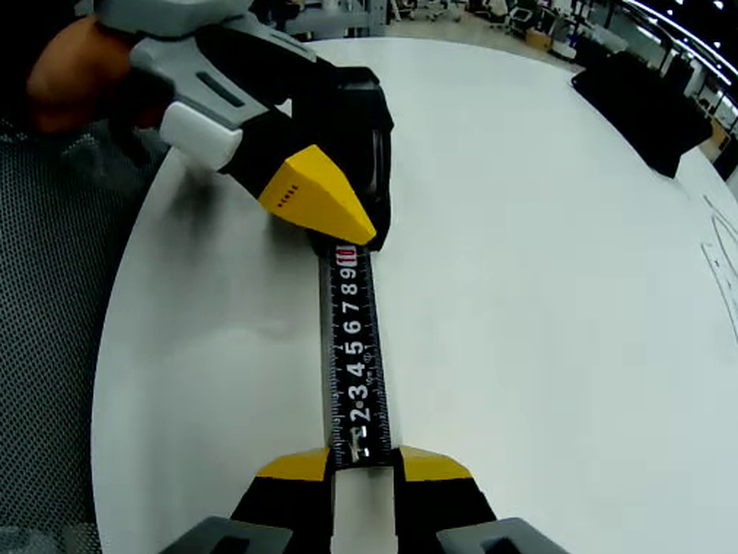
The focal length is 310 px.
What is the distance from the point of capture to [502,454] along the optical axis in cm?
11.9

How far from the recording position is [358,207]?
125 mm

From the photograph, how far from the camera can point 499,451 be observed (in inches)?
4.70

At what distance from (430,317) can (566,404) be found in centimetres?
9.0

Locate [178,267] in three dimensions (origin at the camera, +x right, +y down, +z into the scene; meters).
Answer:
(-0.118, -0.008, 0.167)

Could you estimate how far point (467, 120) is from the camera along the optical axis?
255 mm

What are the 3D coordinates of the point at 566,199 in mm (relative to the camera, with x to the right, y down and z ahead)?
(159, -66, 208)

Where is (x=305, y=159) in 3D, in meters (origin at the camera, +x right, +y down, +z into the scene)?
(-0.024, -0.045, 0.110)

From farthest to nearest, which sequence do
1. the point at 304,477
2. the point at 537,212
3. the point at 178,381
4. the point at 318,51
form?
the point at 318,51 → the point at 537,212 → the point at 178,381 → the point at 304,477

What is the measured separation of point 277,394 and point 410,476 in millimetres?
77

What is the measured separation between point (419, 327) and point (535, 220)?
4.71 inches

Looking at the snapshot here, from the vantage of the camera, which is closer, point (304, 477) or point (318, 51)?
point (304, 477)

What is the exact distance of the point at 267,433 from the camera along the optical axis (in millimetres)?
122

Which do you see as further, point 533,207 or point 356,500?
point 533,207

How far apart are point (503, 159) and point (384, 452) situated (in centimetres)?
23.0

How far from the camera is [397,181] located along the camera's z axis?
204 mm

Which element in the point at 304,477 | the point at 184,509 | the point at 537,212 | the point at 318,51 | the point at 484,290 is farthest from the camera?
the point at 318,51

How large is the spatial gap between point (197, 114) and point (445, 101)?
0.856 feet

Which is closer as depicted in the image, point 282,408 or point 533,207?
point 282,408

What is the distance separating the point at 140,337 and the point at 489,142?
0.978 ft

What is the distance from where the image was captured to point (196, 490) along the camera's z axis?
0.104m

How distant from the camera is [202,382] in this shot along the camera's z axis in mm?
133

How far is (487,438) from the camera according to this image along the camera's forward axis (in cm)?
12.3
